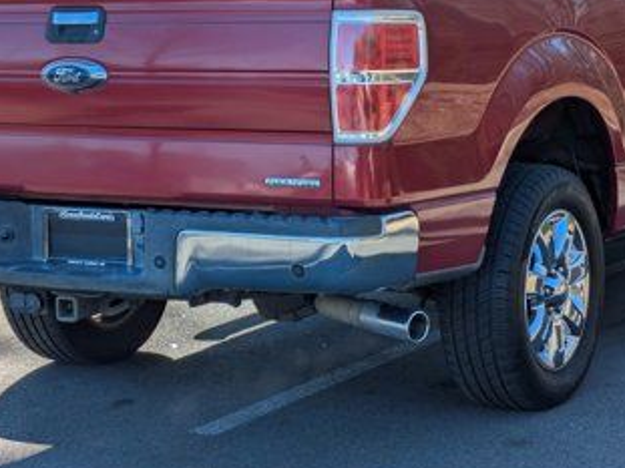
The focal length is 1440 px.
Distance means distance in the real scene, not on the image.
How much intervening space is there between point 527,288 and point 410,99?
3.30ft

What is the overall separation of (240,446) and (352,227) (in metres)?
1.08

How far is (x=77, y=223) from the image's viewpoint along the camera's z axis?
466 centimetres

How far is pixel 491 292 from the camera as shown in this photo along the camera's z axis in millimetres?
4755

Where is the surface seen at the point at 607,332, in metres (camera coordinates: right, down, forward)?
(1.28, 0.43, 6.24)

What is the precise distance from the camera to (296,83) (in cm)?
420

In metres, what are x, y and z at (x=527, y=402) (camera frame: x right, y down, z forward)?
(0.74, 0.58, 4.99)

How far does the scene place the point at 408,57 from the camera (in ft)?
13.8

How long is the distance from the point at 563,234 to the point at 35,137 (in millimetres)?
1861

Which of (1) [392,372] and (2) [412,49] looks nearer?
(2) [412,49]

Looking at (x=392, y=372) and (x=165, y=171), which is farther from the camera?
(x=392, y=372)

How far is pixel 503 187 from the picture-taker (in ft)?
16.0

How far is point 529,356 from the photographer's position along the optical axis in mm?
4887

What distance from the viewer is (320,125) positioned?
420 centimetres

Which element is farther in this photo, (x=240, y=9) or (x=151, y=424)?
(x=151, y=424)

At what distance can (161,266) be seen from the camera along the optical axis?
14.6 feet

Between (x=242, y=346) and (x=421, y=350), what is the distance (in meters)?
0.77

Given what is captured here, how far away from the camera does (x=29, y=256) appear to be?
4.75m

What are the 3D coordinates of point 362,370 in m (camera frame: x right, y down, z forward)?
(0.20, 0.54, 5.79)

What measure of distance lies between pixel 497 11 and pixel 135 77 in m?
1.18

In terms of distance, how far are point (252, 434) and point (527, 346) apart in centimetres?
99
